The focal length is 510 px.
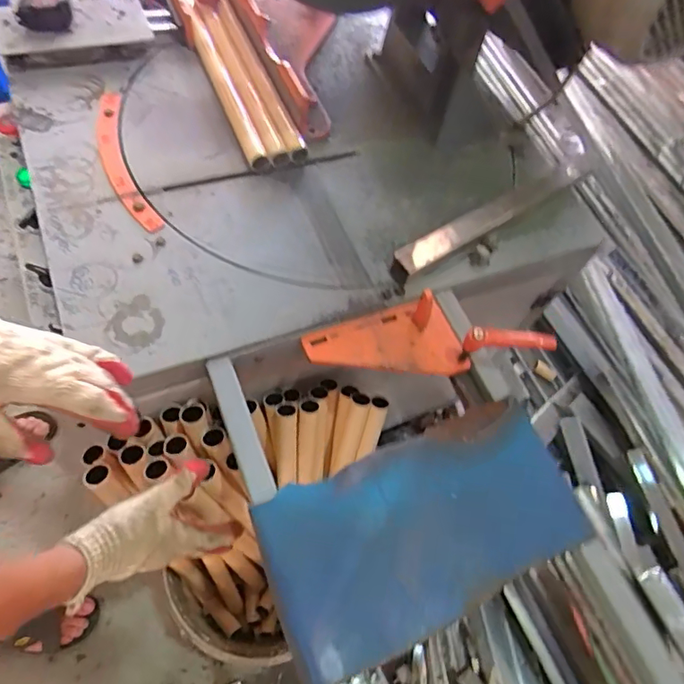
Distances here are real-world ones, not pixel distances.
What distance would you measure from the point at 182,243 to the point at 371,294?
0.767ft

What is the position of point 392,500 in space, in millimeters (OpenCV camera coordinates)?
(50, 156, 502)

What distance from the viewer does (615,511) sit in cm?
103.6

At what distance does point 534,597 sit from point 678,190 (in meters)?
1.268

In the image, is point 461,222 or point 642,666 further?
point 461,222

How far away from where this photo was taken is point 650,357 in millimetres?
1213

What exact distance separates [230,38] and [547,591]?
3.344ft

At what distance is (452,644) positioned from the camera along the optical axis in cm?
96.1

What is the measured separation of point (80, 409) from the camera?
1.276 feet

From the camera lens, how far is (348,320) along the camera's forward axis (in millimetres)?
603

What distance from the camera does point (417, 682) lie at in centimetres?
98.6

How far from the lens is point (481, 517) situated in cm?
50.6

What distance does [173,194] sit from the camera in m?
0.647

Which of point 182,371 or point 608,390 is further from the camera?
point 608,390

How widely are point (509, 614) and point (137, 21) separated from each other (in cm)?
112.6

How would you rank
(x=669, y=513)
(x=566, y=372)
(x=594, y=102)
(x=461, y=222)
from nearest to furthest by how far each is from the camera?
(x=461, y=222)
(x=669, y=513)
(x=566, y=372)
(x=594, y=102)

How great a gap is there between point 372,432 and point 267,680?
67.9 centimetres

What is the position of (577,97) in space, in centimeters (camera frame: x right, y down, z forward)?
(71.2, -73.9, 154.7)

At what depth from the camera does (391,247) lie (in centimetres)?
65.3

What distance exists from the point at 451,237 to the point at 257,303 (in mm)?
250

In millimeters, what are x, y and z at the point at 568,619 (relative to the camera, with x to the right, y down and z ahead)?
(369, 452, 834)

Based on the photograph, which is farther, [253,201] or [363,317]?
[253,201]

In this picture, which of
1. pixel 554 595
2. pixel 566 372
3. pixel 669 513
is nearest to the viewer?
pixel 554 595
